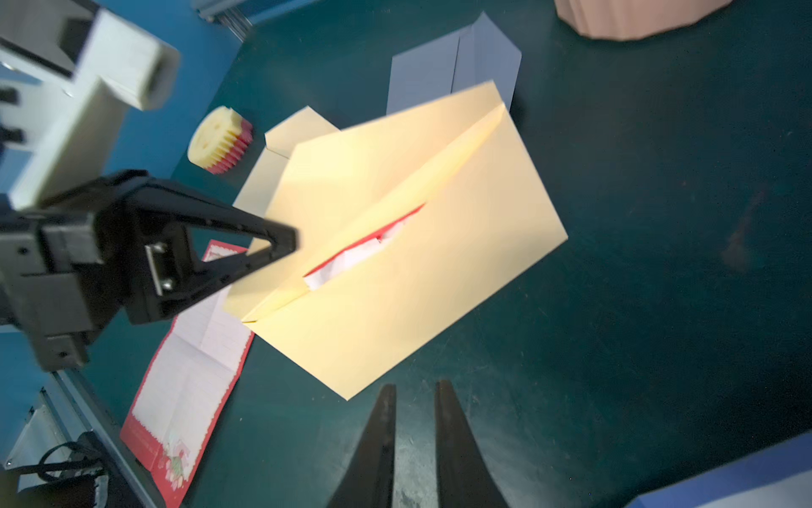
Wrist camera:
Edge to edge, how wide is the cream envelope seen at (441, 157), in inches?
8.0 inches

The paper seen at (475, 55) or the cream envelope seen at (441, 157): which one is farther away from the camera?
The paper

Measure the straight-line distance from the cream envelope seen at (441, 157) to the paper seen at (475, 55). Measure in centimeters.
20.2 centimeters

